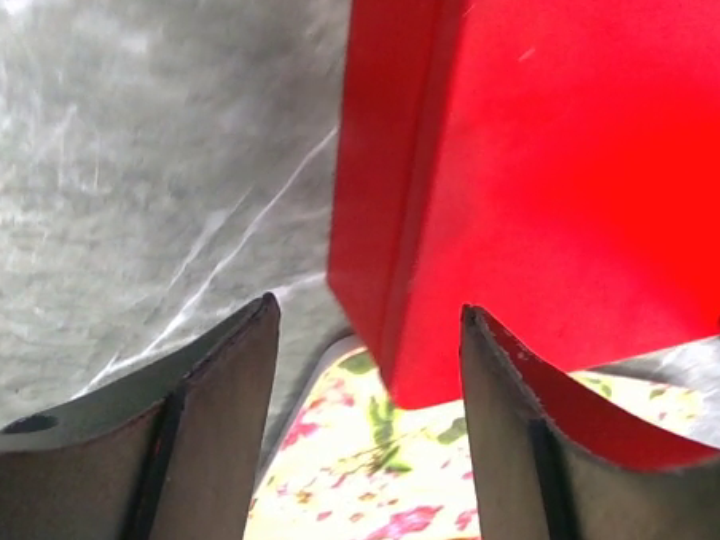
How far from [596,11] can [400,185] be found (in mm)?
70

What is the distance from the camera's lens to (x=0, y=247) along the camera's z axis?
20.3 centimetres

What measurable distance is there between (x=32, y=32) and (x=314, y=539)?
0.917 ft

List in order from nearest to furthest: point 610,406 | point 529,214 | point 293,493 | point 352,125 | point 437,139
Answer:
1. point 610,406
2. point 437,139
3. point 529,214
4. point 352,125
5. point 293,493

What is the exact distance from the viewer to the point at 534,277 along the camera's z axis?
202 millimetres

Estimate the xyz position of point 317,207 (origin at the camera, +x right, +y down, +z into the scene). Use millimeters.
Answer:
(-16, -24, 238)

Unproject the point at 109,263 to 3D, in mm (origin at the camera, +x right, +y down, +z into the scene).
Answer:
(-86, -2, 219)

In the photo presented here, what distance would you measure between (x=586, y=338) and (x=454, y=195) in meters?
0.096

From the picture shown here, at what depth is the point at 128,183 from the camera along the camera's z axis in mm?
207

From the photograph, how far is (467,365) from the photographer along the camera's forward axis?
0.442 feet

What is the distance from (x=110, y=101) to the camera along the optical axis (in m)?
0.191

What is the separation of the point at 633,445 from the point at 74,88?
0.179 metres

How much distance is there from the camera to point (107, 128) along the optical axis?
0.195 metres

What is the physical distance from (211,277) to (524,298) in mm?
115

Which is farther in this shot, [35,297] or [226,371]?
[35,297]

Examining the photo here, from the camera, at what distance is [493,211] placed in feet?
0.589

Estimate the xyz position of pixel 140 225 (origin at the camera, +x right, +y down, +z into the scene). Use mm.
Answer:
(-75, -15, 216)

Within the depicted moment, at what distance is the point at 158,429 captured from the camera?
0.258 feet

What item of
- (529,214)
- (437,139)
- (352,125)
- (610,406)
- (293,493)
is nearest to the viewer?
(610,406)

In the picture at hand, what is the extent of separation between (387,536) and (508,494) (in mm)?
307

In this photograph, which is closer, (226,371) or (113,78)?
(226,371)

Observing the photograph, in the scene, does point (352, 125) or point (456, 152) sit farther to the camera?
point (352, 125)

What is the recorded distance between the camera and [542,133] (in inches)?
6.68
